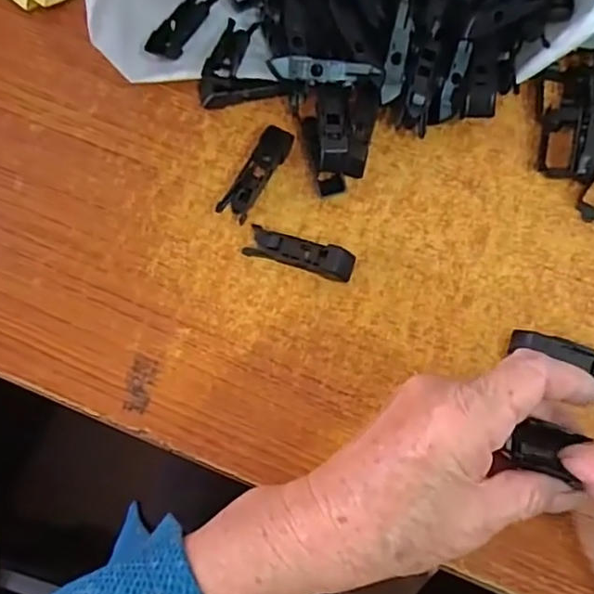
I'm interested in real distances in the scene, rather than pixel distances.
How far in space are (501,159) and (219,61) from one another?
194 millimetres

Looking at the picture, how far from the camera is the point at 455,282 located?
0.369m

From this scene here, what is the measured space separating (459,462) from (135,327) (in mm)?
215

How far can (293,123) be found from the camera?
1.291ft

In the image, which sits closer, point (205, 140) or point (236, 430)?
point (236, 430)

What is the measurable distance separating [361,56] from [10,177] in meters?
0.236

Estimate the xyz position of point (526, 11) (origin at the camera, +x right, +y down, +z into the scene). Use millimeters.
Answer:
(148, -183, 377)

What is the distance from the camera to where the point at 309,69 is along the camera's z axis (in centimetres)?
35.3

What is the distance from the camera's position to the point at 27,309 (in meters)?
0.364

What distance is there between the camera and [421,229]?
37.7cm

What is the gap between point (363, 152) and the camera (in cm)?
37.7

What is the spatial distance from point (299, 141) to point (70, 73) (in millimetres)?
164

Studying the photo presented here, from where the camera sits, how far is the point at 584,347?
1.128 feet

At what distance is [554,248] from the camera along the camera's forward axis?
1.219 feet

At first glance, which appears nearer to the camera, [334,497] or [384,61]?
[334,497]

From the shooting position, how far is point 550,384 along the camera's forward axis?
0.236m

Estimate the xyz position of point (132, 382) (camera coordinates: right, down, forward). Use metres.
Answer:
(-0.097, 0.051, 0.351)

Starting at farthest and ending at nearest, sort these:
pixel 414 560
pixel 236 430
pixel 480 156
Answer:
pixel 480 156, pixel 236 430, pixel 414 560

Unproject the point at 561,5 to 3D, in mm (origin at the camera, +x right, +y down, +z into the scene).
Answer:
(177, -196, 393)

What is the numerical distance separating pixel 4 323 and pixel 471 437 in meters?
0.282

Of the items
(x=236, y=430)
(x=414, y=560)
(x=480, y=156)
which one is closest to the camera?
(x=414, y=560)

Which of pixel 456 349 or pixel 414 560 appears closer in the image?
pixel 414 560

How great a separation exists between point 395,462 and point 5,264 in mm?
278
